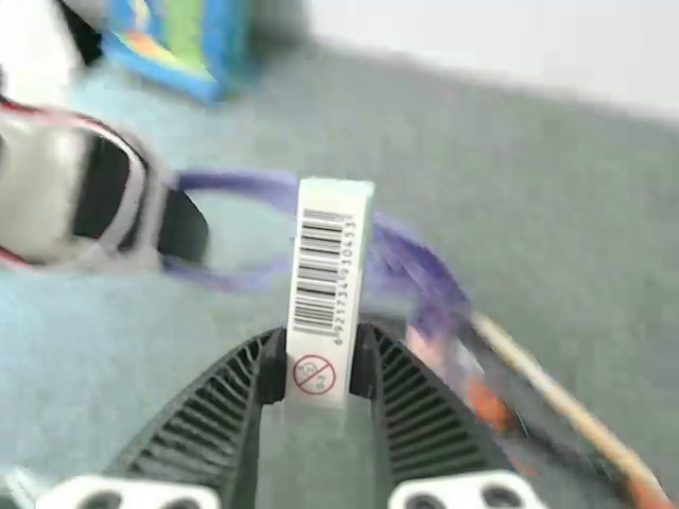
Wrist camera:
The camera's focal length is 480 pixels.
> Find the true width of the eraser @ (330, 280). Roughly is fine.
Around 17mm.
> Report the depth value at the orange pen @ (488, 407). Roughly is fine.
Around 296mm.
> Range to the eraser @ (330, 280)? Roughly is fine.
Around 118mm.
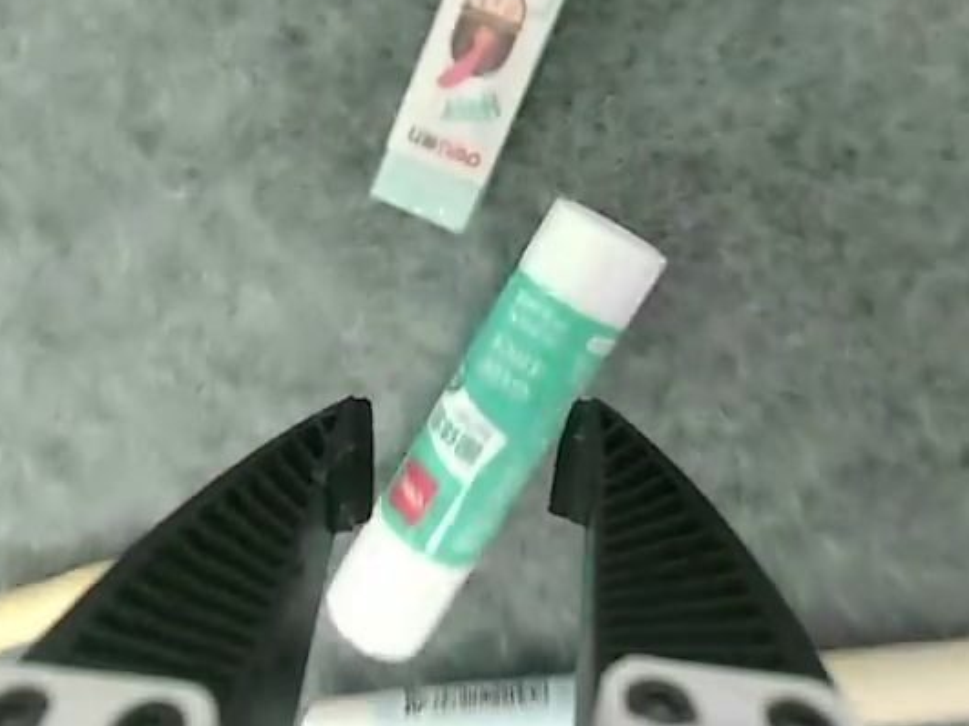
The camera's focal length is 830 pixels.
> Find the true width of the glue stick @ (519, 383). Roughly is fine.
Around 19mm.
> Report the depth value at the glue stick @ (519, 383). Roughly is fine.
Around 128mm.
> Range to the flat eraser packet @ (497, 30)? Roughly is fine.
Around 124mm.
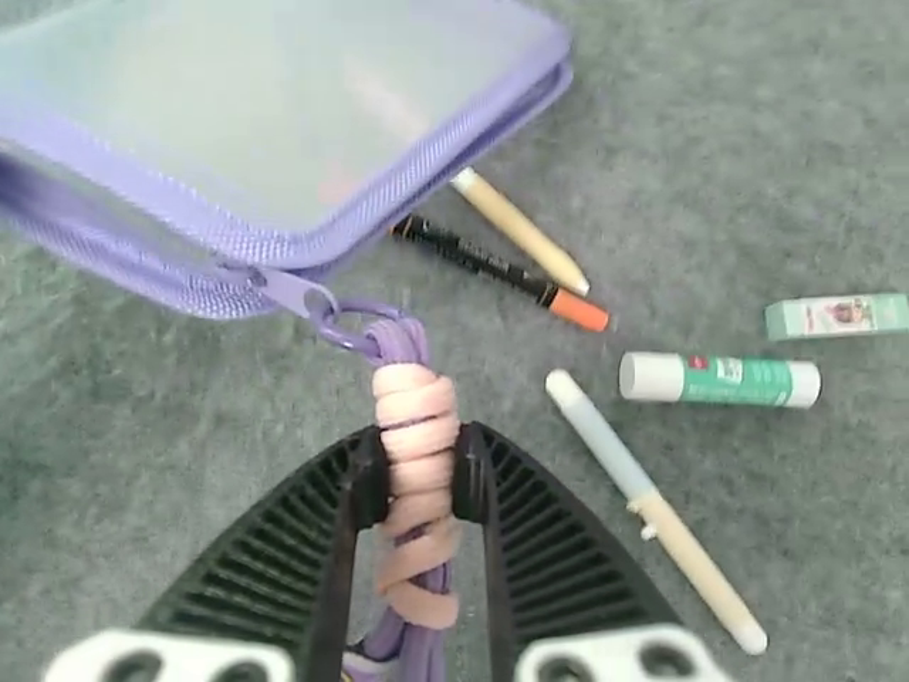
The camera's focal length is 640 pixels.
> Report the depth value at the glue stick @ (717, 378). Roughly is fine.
Around 261mm.
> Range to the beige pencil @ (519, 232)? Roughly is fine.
Around 276mm.
